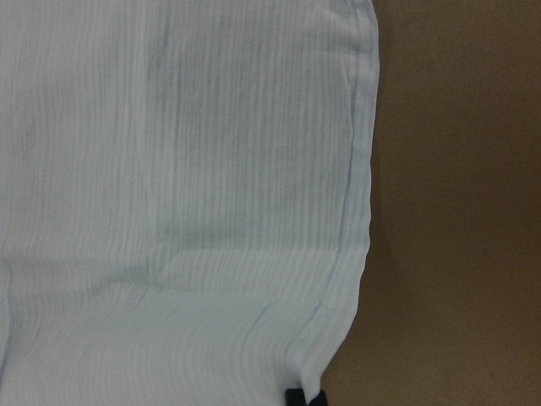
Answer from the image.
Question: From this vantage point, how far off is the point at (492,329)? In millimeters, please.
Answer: The point at (492,329) sits about 232 millimeters away.

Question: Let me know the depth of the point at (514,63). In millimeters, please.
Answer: Around 227 millimeters.

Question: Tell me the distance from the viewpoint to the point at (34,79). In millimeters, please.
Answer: The point at (34,79) sits about 290 millimeters away.

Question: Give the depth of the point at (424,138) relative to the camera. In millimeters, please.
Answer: I'd say 237 millimeters.

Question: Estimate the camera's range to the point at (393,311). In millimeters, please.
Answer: The camera is 243 millimeters from the point at (393,311).

